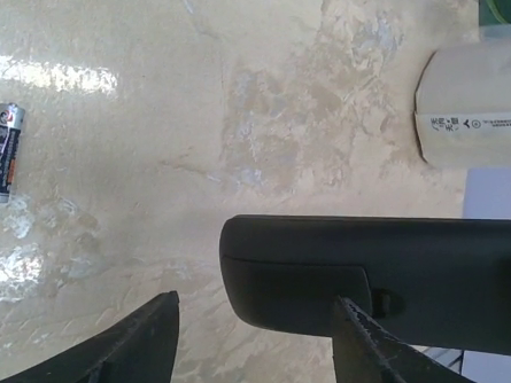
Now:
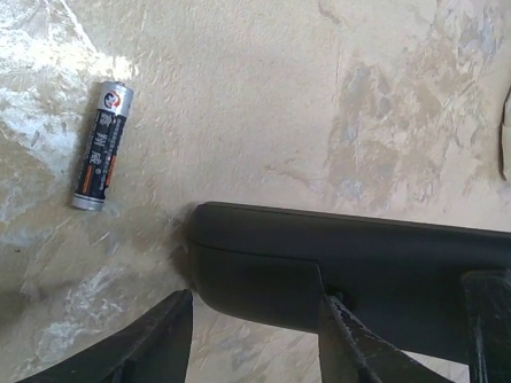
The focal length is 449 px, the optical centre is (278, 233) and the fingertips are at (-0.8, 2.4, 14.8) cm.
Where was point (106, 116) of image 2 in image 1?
[2, 129]
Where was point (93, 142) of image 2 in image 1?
out of view
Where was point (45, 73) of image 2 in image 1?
out of view
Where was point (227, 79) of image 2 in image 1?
[114, 93]
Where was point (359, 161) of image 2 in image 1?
[257, 152]
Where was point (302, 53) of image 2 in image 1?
[184, 67]
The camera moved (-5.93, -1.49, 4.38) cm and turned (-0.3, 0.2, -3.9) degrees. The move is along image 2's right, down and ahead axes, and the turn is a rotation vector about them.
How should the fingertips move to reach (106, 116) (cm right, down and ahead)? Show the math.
Same point in image 1: (2, 129)
Lens distortion: small
Without the rotation = (2, 129) rotated by (0.3, -0.2, 3.9) degrees = (7, 108)
Shift in x = 7 - 106 = -99 px
Pixels from centre = 7 - 278 = -271 px
Depth = (focal length · move right - pixels from centre · move ahead) / shift = (449 · (-5.93) - (-271) · 4.38) / (-99) = (-2662.57 - (-1186.98)) / (-99) = -1475.59 / (-99) = 14.9 cm
Right of the camera = (x - centre x) · depth / focal length = (106 - 278) · 14.9 / 449 = -5.7 cm
Down from the camera = (y - centre y) · depth / focal length = (116 - 233) · 14.9 / 449 = -3.9 cm
From the fingertips = (right, down, depth) - fingertips = (-5.7, -3.9, 14.9) - (-0.8, 2.4, 14.8) = (-4.9, -6.3, 0.1) cm
Between the fingers? no
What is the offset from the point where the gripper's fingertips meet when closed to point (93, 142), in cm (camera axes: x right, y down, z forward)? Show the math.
Same point in image 1: out of view, so can't triangulate
Depth by eye ≈ 14.4 cm
Right of the camera = (x - centre x) · depth / focal length = (93 - 278) · 14.4 / 449 = -5.9 cm
Down from the camera = (y - centre y) · depth / focal length = (142 - 233) · 14.4 / 449 = -2.9 cm
From the fingertips = (right, down, depth) - fingertips = (-5.9, -2.9, 14.4) - (-0.8, 2.4, 14.8) = (-5.1, -5.3, -0.4) cm
Between the fingers? no
